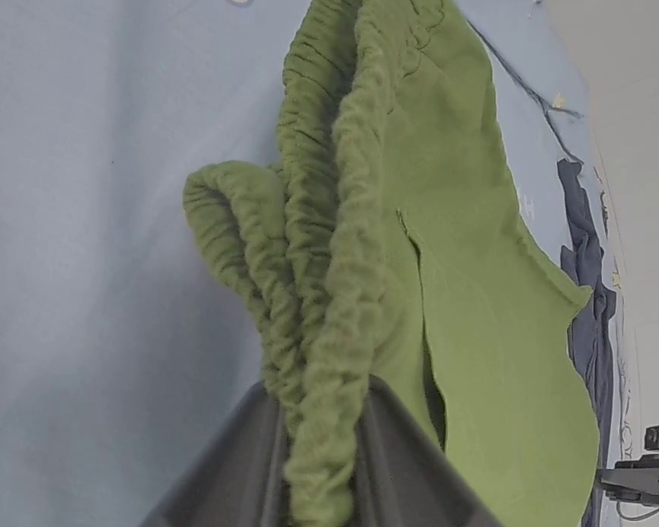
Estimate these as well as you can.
Could you estimate how far the surface at column 645, row 212 is from the camera (mm)? Leave out the unit.
=> 911
How far away does the surface at column 644, row 130 sit from the point where this was shot (mm)? Leave out the unit.
=> 948
Which one is closer up, the surface at column 529, row 132 or the surface at column 30, row 328?
=> surface at column 30, row 328
Estimate the camera's range to the surface at column 4, row 473. Use mm. Leave out the unit.
=> 80
Let me know the depth of the surface at column 647, row 17. Use mm. Leave out the unit.
=> 984
How much distance lies between the surface at column 4, row 473 and the surface at column 30, row 328, point to point (mm)? Leave out the unit.
=> 40
Checking: how far is the surface at column 98, row 448 from my camera right now (mm)? Leave out the unit.
=> 100
